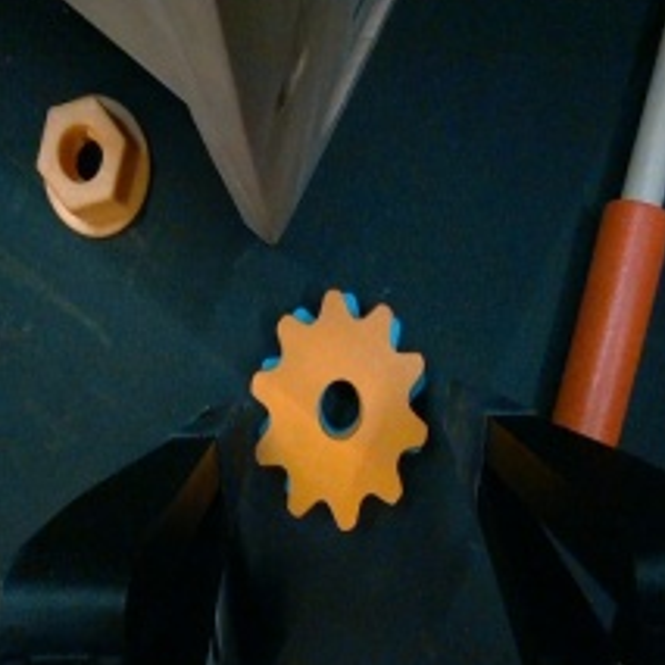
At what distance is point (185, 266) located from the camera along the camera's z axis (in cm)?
15.3

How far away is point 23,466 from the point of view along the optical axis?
148mm

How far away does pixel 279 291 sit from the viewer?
155 mm

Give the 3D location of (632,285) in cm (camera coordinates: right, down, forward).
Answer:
(9.0, -1.0, 14.8)

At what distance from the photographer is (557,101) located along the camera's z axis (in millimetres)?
162

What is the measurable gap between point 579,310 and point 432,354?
4.8 cm

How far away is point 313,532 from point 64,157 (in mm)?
112

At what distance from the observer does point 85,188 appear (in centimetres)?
13.9

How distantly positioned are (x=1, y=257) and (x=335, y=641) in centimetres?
13.9

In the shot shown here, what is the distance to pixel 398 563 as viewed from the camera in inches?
6.13

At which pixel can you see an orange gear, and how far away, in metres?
(338,407), 0.152 metres

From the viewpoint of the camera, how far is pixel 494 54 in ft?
0.530

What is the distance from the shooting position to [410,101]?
15.9cm

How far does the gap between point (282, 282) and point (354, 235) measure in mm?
25

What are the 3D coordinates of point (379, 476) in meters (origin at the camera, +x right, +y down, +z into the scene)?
(0.013, 0.031, 0.141)
